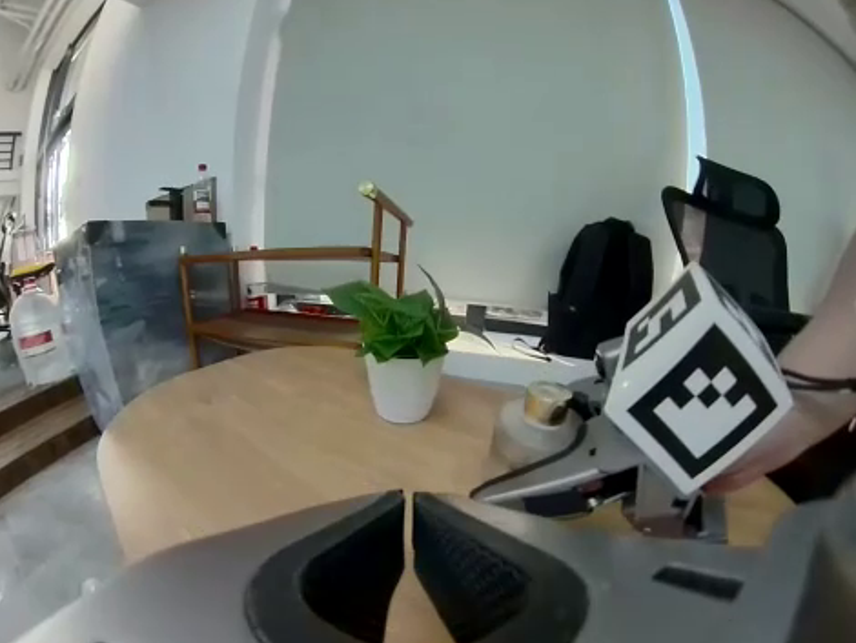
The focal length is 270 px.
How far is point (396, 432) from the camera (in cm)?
34.4
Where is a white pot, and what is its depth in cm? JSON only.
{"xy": [405, 385], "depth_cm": 32.9}
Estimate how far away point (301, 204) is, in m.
1.015
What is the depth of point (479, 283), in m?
1.002
